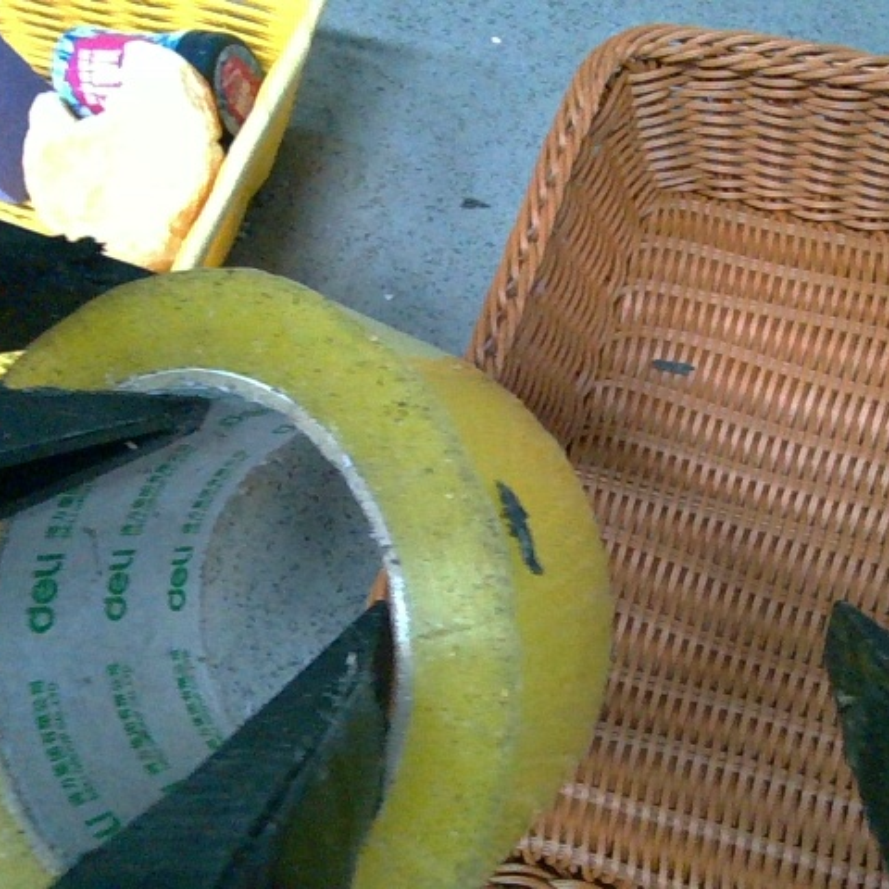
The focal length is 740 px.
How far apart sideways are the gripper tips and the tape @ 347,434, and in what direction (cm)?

3.3 cm to the left

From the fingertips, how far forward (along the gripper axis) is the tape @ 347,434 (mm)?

roughly 11 mm

